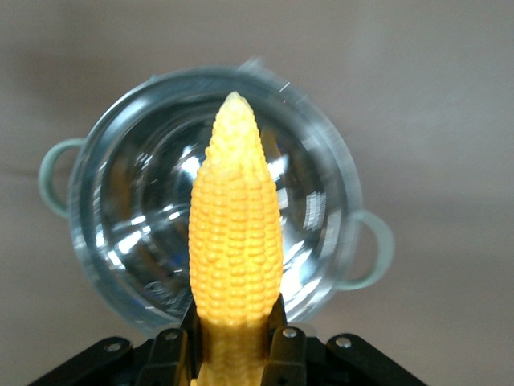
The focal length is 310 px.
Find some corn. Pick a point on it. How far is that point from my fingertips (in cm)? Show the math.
Where the fingertips would meet: pixel (238, 307), depth ≈ 16.4 cm
Corn: pixel (236, 257), depth ≈ 13.2 cm
Ahead = object depth - fingertip depth = 13.2 - 16.4 = -3.2 cm
Right of the fingertips ≈ 0.1 cm
Down from the fingertips ≈ -3.3 cm
Distance = sqrt(ahead^2 + right^2 + down^2) = sqrt((-3.2)^2 + 0.1^2 + (-3.3)^2) = 4.6 cm
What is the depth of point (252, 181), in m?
0.136
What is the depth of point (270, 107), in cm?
26.6
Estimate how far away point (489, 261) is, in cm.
38.0
